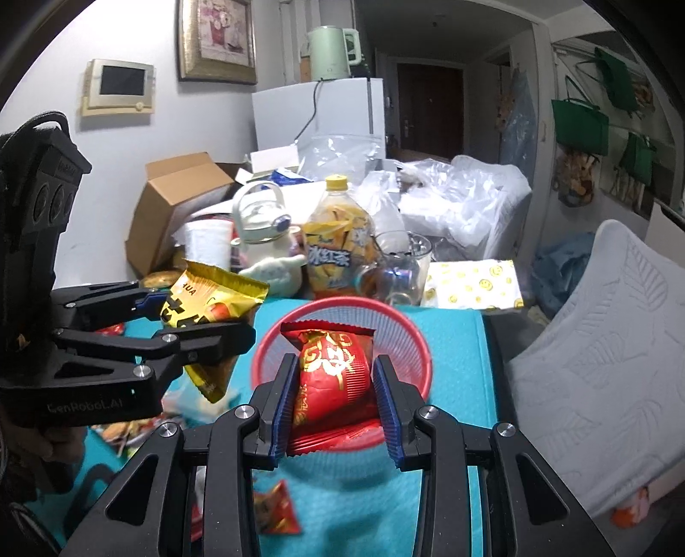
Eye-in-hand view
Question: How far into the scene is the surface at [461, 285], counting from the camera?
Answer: 381 mm.

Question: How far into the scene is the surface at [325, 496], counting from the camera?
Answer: 191 mm.

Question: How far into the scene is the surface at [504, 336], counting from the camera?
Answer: 1236 mm.

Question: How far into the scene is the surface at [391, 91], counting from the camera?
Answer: 2731 mm.

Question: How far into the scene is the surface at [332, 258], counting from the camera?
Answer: 367 mm.

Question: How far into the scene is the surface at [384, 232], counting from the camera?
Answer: 393 mm.

